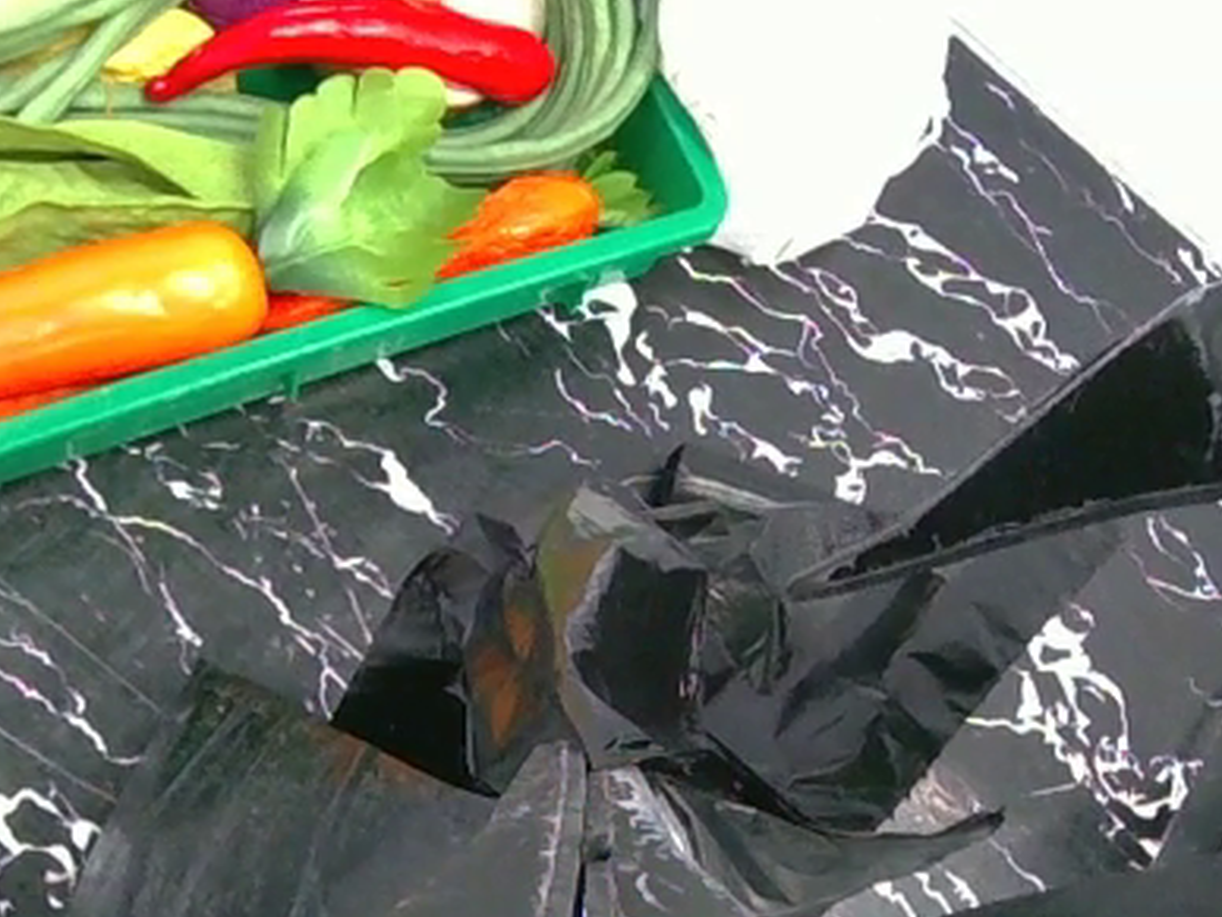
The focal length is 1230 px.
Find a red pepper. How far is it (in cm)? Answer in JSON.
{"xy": [505, 64], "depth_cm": 48.7}
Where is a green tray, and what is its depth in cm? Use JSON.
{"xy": [694, 219], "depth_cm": 48.6}
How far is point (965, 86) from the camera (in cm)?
62.5
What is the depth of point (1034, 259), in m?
0.611
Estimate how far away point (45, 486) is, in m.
0.454
